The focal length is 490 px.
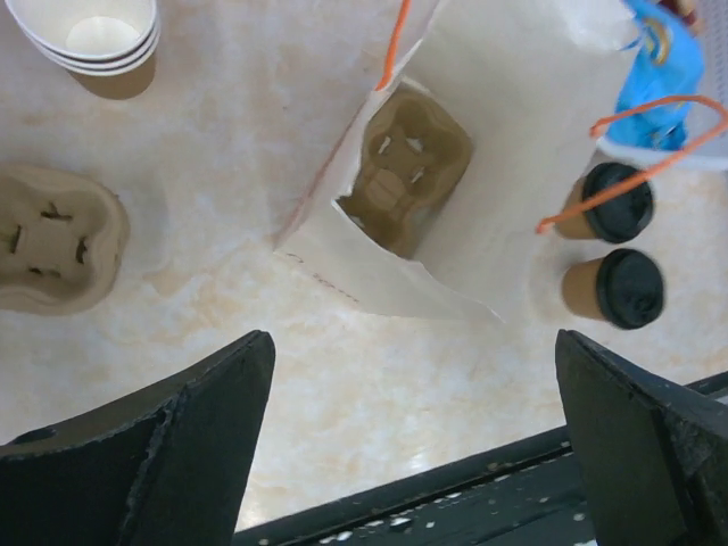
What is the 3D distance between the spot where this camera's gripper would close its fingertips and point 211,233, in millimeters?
369

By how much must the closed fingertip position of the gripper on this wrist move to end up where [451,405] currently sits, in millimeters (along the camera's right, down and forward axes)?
(83, 128, 392)

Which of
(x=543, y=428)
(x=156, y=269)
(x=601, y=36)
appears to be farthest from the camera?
(x=543, y=428)

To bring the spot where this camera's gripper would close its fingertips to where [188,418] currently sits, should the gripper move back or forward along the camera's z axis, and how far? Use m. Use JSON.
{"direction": "back", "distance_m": 0.052}

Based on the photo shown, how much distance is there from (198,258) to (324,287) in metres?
0.121

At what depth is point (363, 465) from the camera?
509 millimetres

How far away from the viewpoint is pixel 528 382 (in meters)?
0.571

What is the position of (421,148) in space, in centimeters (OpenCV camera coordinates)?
(6.4, -13.6, 53.3)

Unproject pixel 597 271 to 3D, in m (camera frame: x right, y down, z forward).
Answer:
(0.252, -0.002, 0.507)

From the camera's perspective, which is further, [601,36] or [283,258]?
[283,258]

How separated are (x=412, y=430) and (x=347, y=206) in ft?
0.814

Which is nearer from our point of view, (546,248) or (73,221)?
(73,221)

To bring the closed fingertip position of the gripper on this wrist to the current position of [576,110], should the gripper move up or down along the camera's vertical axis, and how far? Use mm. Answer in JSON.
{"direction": "up", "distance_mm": 133}

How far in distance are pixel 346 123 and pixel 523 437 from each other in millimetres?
411

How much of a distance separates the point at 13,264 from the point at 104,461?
40.8cm

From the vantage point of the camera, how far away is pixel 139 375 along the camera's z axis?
1.494 ft

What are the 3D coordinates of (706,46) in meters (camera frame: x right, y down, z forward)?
(0.454, -0.301, 0.603)

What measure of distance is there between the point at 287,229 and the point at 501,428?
0.330 metres

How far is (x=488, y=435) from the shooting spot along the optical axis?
552mm

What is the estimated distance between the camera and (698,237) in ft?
2.183

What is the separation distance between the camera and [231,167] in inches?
19.14

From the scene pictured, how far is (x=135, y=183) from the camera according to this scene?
0.462 metres

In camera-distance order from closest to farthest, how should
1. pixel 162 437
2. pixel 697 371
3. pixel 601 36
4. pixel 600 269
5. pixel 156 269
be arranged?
pixel 162 437 < pixel 601 36 < pixel 156 269 < pixel 600 269 < pixel 697 371

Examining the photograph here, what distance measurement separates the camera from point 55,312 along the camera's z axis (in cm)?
37.6

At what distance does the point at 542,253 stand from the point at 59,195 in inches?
19.18

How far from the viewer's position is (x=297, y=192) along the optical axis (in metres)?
0.502

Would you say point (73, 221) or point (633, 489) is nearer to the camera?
point (633, 489)
